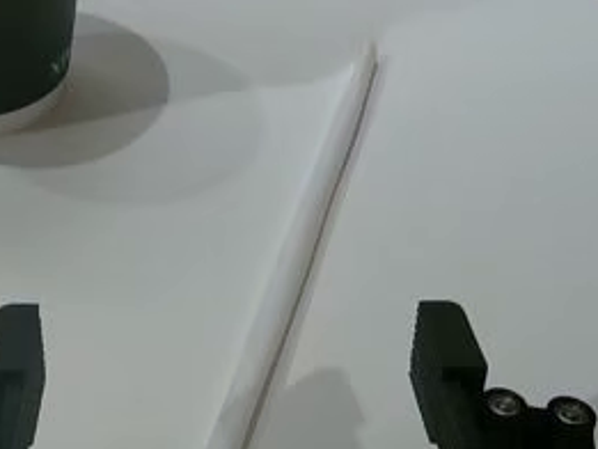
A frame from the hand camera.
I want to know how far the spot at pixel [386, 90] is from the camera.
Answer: 34.5 centimetres
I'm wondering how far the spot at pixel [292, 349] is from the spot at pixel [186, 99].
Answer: 11.3 centimetres
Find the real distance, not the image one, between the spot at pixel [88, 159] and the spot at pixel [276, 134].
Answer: 6.7 centimetres
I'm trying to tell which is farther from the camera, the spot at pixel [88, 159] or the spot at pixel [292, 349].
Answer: The spot at pixel [88, 159]
